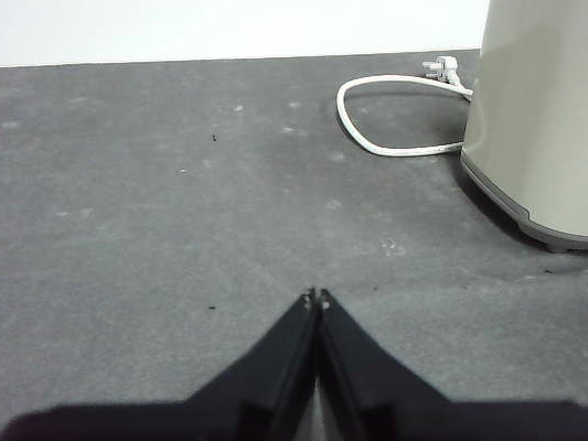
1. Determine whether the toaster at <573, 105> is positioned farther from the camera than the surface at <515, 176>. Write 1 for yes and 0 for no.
0
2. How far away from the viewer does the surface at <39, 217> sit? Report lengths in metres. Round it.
0.39 metres.
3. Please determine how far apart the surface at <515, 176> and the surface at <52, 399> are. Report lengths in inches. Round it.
12 inches.
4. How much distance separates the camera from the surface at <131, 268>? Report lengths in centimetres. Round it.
34 centimetres.
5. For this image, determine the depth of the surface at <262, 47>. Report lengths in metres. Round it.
0.74 metres.
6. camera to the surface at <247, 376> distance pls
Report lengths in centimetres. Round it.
9 centimetres.
